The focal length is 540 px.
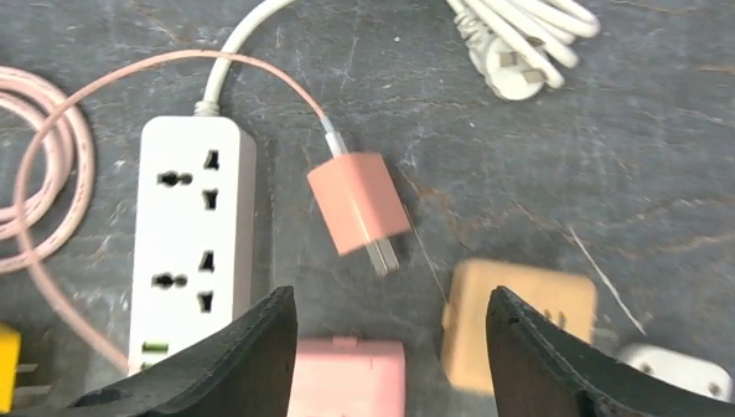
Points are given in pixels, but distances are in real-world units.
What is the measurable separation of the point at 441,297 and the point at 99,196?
0.629 feet

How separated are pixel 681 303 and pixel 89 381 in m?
0.32

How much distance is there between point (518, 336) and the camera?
108mm

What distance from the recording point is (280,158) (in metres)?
0.29

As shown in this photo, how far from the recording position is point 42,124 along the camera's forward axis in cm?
29.0

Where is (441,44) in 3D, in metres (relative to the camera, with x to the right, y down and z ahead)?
(0.041, -0.090, 0.298)

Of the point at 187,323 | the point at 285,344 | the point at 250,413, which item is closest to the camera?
the point at 250,413

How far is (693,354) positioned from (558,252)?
0.292 ft

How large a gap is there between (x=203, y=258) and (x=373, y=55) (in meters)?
0.14

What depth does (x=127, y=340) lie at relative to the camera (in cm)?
28.6

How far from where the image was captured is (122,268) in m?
0.29

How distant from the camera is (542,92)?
29.2cm

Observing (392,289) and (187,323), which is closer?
(187,323)

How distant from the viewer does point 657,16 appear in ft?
0.96

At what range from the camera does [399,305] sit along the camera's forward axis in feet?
0.92

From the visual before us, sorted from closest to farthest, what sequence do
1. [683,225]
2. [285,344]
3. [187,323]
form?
1. [285,344]
2. [187,323]
3. [683,225]

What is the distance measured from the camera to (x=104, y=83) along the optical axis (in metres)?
0.30

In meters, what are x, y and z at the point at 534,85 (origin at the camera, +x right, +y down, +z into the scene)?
(0.086, -0.063, 0.272)

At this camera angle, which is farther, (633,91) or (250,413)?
(633,91)

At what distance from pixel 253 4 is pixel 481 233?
179mm

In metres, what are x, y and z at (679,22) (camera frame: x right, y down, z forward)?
(0.174, -0.103, 0.293)

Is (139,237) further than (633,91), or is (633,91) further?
(633,91)

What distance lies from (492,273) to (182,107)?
190mm
